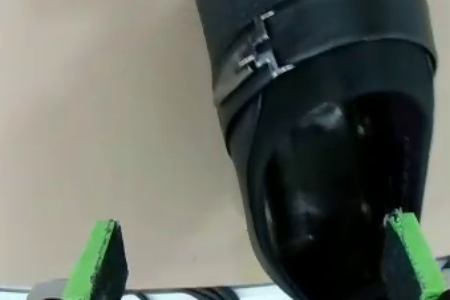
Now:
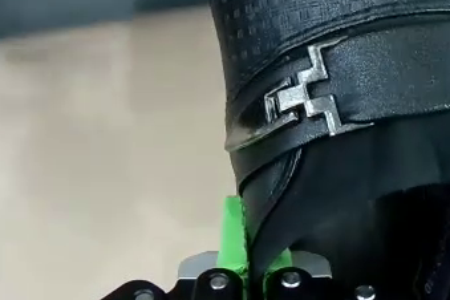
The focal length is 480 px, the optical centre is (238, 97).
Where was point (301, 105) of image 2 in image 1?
moved
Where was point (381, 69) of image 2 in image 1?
moved
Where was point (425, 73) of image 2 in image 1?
moved
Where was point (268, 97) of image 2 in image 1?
moved
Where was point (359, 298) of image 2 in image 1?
on the gripper
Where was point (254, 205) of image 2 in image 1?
on the gripper
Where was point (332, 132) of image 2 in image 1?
moved
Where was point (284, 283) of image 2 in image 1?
on the gripper
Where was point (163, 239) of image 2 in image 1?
out of view
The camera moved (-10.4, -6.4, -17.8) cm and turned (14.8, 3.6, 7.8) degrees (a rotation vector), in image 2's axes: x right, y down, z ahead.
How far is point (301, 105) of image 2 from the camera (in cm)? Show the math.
In image 1: it moved, so can't triangulate
Depth ≈ 10.6 cm
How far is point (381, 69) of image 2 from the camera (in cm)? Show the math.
In image 1: it moved, so can't triangulate
Depth ≈ 10.0 cm
